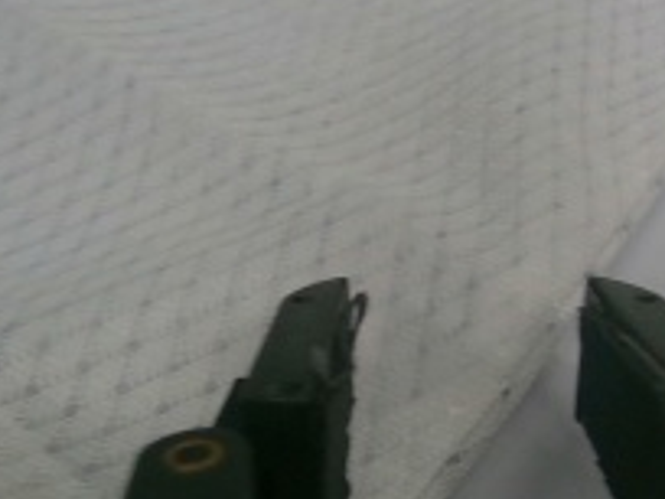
**What's the range from the camera to the point at x=63, y=236 (millimeters)? No need to be exact.**
127 mm

**How far away from the viewer does the point at x=428, y=428 sit (millimeters)? No need to be exact.**
96 mm

**Let me check the distance from the point at x=585, y=249 to the point at x=428, y=428. Answer in millimeters. No need to be exact.**
43 mm

